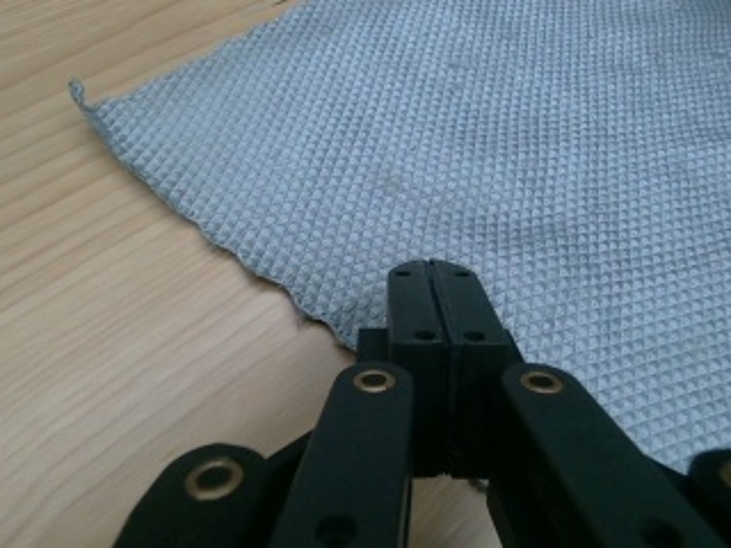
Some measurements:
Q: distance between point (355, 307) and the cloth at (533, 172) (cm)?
7.2cm
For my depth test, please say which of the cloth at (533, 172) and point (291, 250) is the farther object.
The cloth at (533, 172)
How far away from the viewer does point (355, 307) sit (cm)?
10.8cm
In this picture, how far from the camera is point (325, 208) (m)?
0.128m
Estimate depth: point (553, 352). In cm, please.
10.7cm
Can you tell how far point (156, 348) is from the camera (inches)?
4.7in
